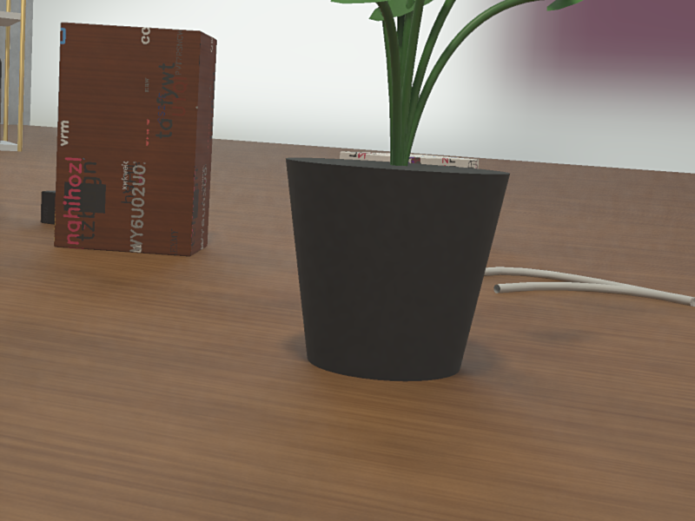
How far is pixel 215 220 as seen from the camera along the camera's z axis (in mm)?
1033

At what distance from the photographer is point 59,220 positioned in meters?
0.746

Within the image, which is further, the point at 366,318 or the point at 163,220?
the point at 163,220

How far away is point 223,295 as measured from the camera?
1.933 feet

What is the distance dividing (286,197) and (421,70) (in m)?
0.996

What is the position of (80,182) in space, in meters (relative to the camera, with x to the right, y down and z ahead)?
(-0.193, -0.056, 0.742)

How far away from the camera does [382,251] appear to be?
0.398 metres

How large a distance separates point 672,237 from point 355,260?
0.865m

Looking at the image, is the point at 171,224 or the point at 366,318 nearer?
the point at 366,318

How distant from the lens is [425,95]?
43.3 centimetres

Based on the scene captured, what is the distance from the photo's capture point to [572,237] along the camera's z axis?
1099 mm

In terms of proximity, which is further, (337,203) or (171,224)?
(171,224)

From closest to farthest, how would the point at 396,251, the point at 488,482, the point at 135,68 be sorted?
the point at 488,482 < the point at 396,251 < the point at 135,68

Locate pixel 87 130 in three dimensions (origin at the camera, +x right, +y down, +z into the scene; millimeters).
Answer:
(-187, -93, 737)

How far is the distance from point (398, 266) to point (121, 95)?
1.307 feet

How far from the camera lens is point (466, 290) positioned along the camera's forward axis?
41.7 cm

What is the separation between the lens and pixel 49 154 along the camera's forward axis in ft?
7.425

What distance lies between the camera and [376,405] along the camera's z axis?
0.376m

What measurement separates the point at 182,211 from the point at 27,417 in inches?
16.44

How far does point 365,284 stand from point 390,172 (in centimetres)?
4.6

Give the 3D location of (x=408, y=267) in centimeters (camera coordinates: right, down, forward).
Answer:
(2.4, 0.3, 40.0)

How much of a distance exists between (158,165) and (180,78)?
64 millimetres

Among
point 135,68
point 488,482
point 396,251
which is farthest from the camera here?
point 135,68
